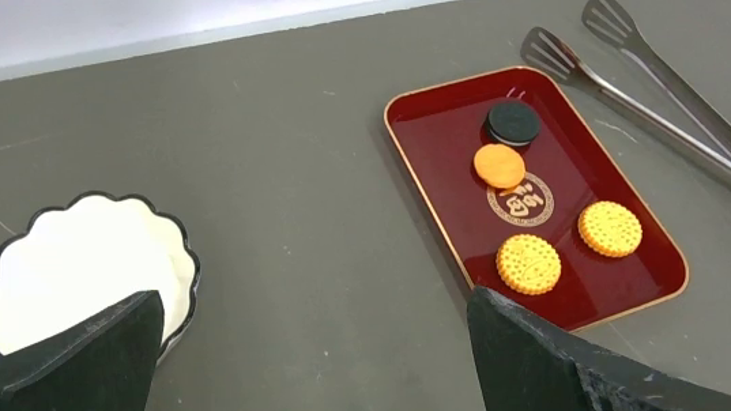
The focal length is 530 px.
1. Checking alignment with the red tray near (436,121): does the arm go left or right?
Pretty sure it's right.
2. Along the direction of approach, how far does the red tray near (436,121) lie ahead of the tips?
I'd say 0.304 m.
